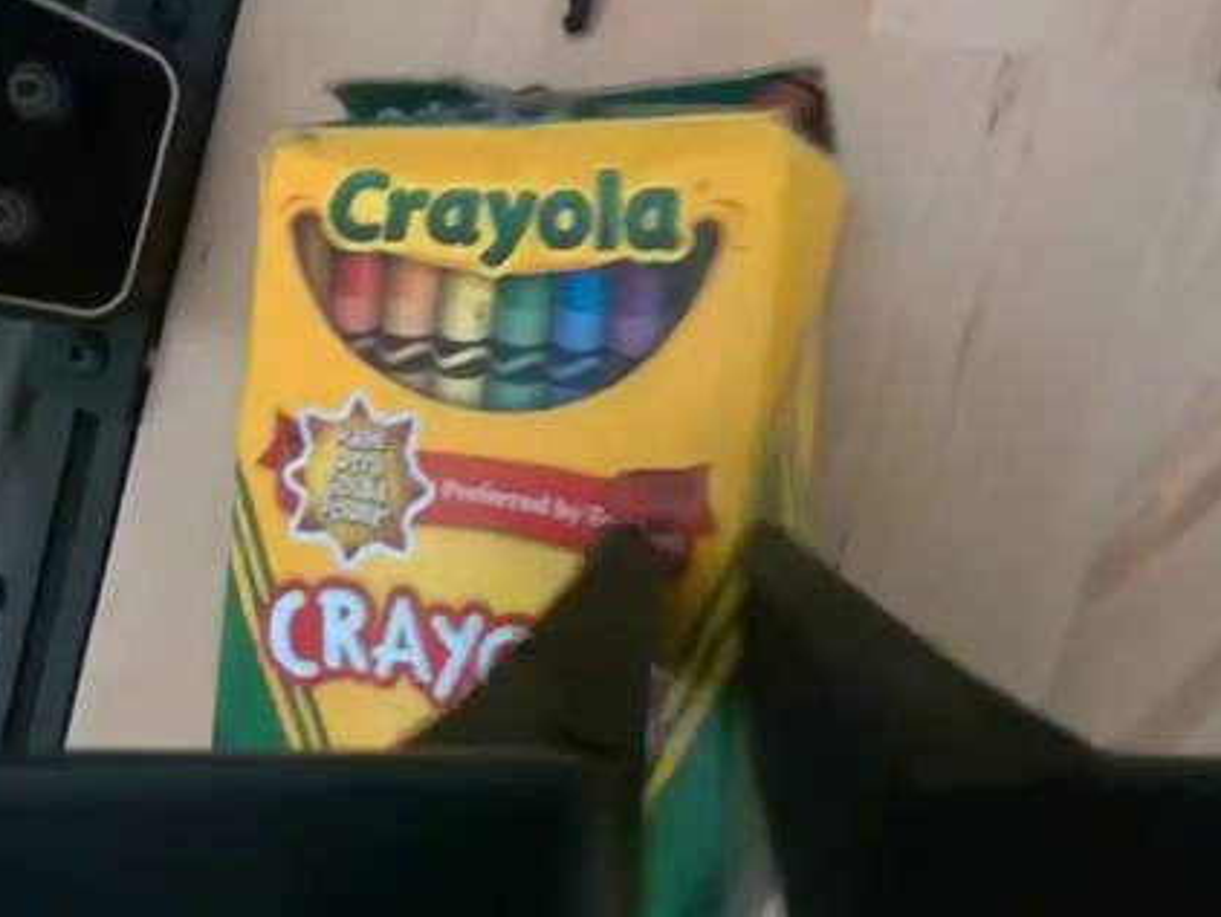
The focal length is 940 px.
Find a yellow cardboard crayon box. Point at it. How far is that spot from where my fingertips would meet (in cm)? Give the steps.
Where the fingertips would meet: pixel (710, 561), depth ≈ 10.9 cm
Yellow cardboard crayon box: pixel (542, 282), depth ≈ 9.7 cm
Ahead = object depth - fingertip depth = 9.7 - 10.9 = -1.2 cm
Right of the fingertips ≈ -1.8 cm
Down from the fingertips ≈ -3.1 cm
Total distance = √(ahead² + right² + down²) = √((-1.2)² + (-1.8)² + (-3.1)²) = 3.8 cm
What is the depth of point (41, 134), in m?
0.129
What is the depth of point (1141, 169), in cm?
10.4
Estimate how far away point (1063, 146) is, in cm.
10.7
